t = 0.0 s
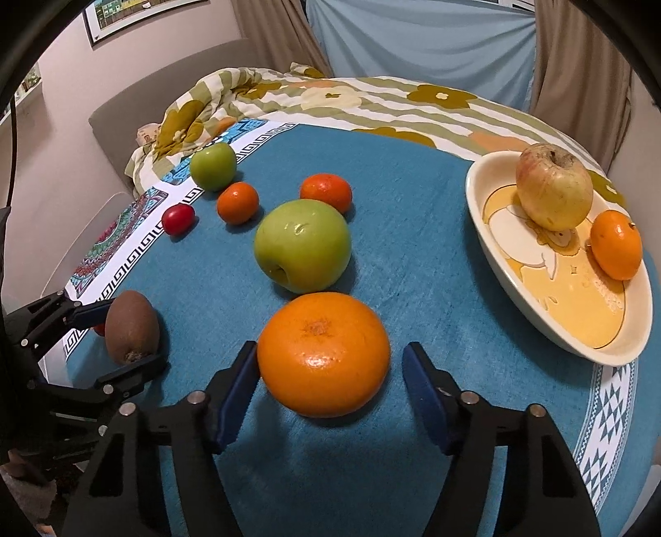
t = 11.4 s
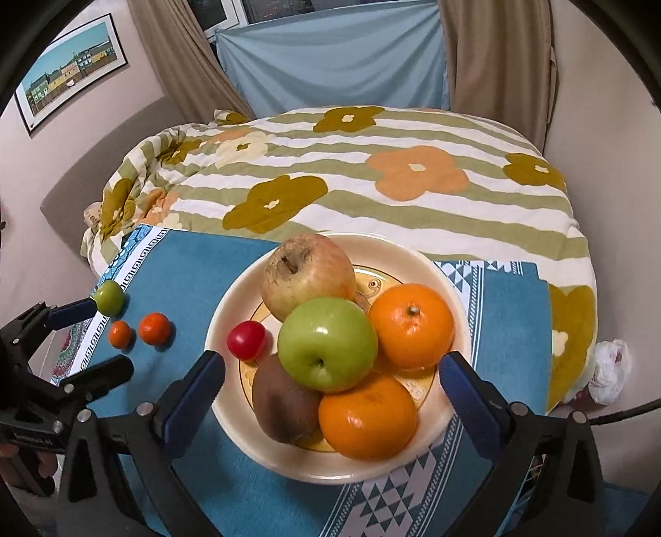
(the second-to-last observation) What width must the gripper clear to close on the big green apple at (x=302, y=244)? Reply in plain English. roughly 2.0 inches
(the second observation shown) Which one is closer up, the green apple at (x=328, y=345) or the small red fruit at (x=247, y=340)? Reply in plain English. Pretty sure it's the green apple.
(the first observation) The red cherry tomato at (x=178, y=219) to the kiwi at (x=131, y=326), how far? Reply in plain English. Just about 4.5 inches.
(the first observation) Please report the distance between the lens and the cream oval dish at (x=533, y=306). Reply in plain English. Maybe 3.7 inches.
